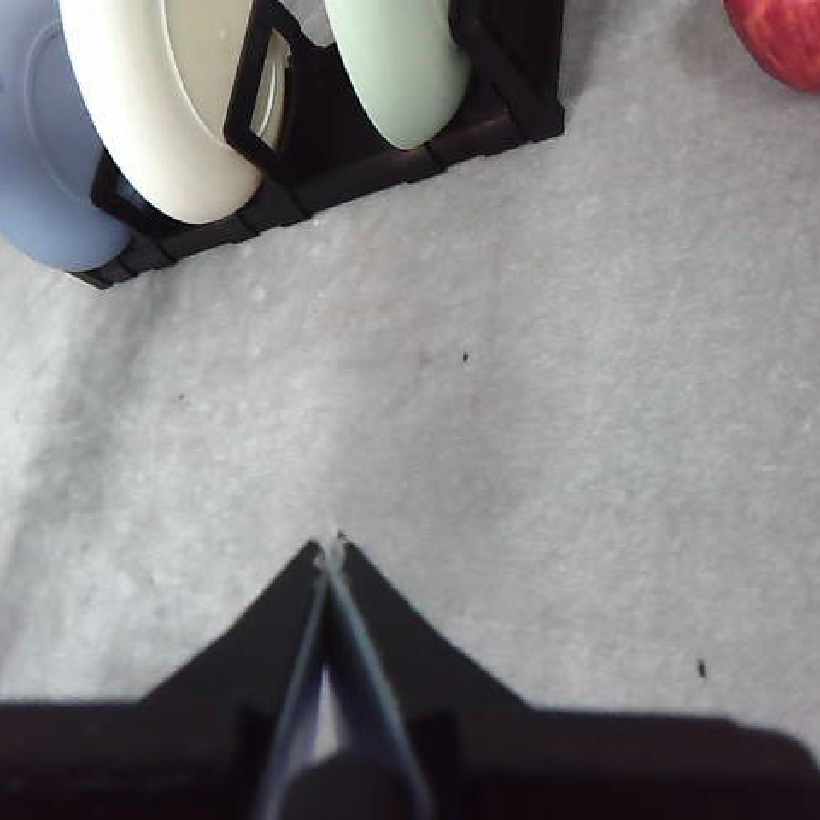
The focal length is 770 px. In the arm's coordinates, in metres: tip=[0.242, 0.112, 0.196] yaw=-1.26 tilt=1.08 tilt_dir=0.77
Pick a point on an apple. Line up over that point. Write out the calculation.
Apple: pixel (812, 43)
Going straight down, the gripper lands at: (688, 711)
Error right in the picture: about 0.103 m
Error up in the picture: about 0.193 m
Picture right, in the arm's axes = (cos(yaw), sin(yaw)) = (cos(-1.26), sin(-1.26)) = (0.306, -0.952)
Picture up, in the arm's axes = (-sin(yaw), cos(yaw)) = (0.952, 0.306)
Move = error right * picture right + error up * picture up = 0.103 * (0.306, -0.952) + 0.193 * (0.952, 0.306) = (0.215, -0.039) m
Target = tip + move = (0.242, 0.112) + (0.215, -0.039) = (0.457, 0.073) m
Distance to move = sqrt(0.215^2 + (-0.039)^2) = 0.219 m
Lined up before moving (within 0.02 m)? 0.219 >= 0.02, so no
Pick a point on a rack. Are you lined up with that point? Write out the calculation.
Rack: pixel (344, 147)
Going straight down, the gripper lands at: (688, 711)
Error right in the picture: about -0.114 m
Error up in the picture: about 0.318 m
Picture right, in the arm's axes = (cos(yaw), sin(yaw)) = (cos(-1.26), sin(-1.26)) = (0.306, -0.952)
Picture up, in the arm's axes = (-sin(yaw), cos(yaw)) = (0.952, 0.306)
Move = error right * picture right + error up * picture up = -0.114 * (0.306, -0.952) + 0.318 * (0.952, 0.306) = (0.268, 0.206) m
Target = tip + move = (0.242, 0.112) + (0.268, 0.206) = (0.510, 0.318) m
Distance to move = sqrt(0.268^2 + 0.206^2) = 0.338 m
Lined up (within 0.02 m)? 0.338 >= 0.02, so no
